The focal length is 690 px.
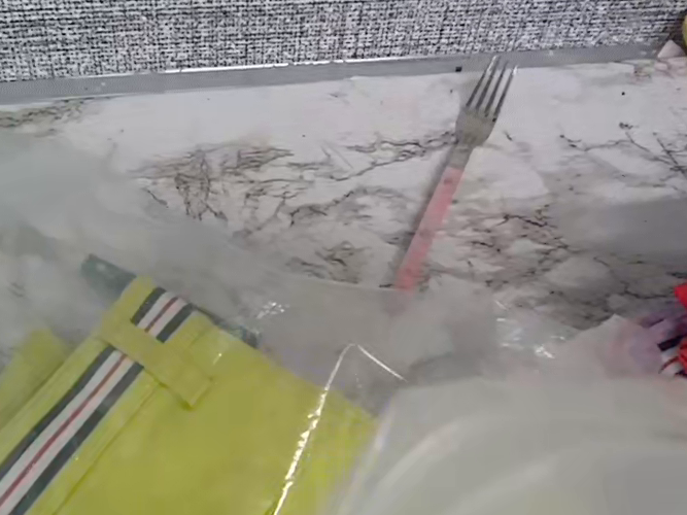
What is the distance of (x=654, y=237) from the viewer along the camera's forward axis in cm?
48.9

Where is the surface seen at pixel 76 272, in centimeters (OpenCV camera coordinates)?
(-15.9, 0.9, 39.1)

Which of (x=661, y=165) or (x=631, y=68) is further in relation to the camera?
(x=631, y=68)

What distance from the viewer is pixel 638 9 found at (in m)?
0.60

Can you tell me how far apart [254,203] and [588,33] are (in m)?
0.34

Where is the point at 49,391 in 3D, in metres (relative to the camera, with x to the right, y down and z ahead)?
(-0.116, 0.050, 0.258)

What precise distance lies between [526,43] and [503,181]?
0.531 ft

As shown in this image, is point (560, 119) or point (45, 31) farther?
point (560, 119)

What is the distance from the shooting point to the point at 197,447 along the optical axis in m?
0.26

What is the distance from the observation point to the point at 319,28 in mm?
532

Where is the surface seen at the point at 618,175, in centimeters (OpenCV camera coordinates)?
(18.8, -5.3, 51.5)

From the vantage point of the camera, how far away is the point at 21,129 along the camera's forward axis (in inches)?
17.44

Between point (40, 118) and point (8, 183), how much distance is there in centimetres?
5.9

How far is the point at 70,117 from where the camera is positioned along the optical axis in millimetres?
454

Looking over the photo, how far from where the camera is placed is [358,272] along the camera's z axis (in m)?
0.43

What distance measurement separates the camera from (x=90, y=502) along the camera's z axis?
236 mm

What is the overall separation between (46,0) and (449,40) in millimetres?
312

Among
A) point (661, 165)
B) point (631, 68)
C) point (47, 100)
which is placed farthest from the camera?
point (631, 68)

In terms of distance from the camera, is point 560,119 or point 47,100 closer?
point 47,100

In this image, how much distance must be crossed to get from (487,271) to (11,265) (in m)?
0.29

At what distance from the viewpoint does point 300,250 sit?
43.1 cm

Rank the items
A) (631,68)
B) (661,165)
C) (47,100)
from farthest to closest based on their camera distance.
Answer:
(631,68), (661,165), (47,100)
